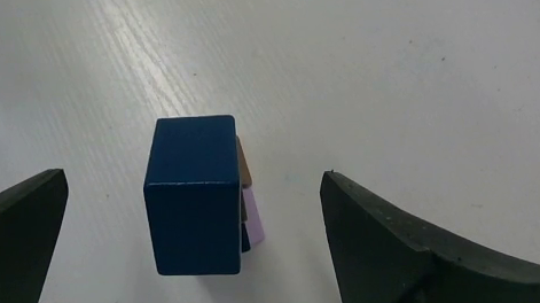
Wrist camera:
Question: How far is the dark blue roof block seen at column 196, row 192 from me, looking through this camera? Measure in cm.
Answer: ~13.8cm.

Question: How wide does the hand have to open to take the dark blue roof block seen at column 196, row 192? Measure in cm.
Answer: ~2.9cm.

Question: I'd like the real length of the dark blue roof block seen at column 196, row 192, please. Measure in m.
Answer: ~0.055m.

